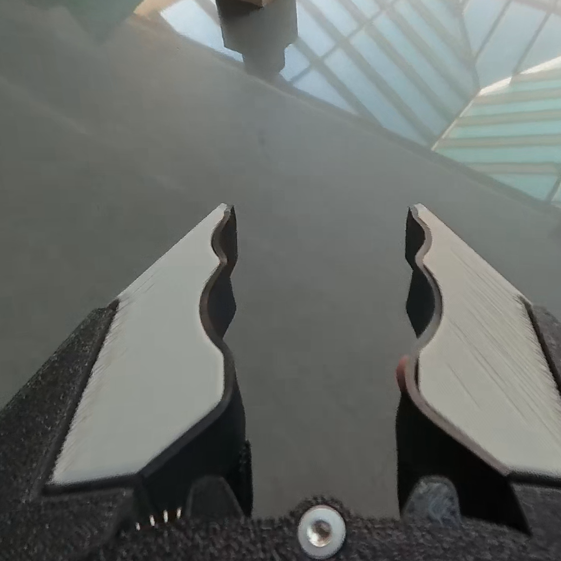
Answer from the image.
estimated depth of pixel 8,138: 11 in
depth to pixel 183,25: 13 in
nearer of pixel 134,172 and pixel 254,384: Pixel 254,384
pixel 246,70 distance from viewpoint: 12 in
pixel 494,203 camera depth: 9 in
camera-to-pixel 440,321 distance: 3 in
